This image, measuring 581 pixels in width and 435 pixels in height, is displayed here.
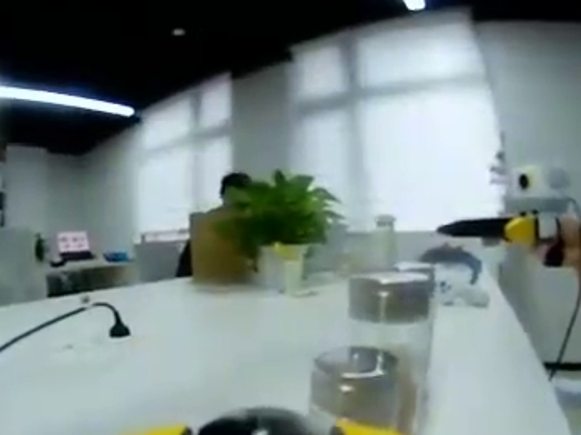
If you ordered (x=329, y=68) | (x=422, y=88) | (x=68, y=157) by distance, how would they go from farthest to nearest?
1. (x=68, y=157)
2. (x=329, y=68)
3. (x=422, y=88)

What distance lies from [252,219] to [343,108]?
2029 mm

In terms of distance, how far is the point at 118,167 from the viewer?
446.8 centimetres

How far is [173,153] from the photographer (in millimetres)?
3885

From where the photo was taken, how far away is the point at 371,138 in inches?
105.58

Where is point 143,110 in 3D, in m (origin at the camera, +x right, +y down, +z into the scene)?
(-1.900, -1.490, 4.234)

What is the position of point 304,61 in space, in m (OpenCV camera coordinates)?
(0.149, -1.447, 3.012)

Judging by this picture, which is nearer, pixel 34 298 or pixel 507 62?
pixel 34 298

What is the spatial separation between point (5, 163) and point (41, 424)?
5.295m

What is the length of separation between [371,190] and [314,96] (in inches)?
38.49

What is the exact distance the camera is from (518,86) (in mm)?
2084

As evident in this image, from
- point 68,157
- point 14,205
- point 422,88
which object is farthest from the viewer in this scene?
point 68,157

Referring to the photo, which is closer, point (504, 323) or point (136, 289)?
point (504, 323)

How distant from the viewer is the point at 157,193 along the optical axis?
401.4cm

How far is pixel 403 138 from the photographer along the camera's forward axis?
8.369 ft

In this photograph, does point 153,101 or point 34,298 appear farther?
point 153,101

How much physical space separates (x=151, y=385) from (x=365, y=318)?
0.826ft

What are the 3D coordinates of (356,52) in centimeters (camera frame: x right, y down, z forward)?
(57.9, -143.0, 275.7)

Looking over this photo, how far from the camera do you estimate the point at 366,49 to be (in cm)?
270.7

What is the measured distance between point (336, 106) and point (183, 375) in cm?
277.1

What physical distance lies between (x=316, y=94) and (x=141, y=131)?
98.22 inches

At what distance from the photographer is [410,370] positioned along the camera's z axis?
19.9cm

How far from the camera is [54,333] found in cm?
50.8
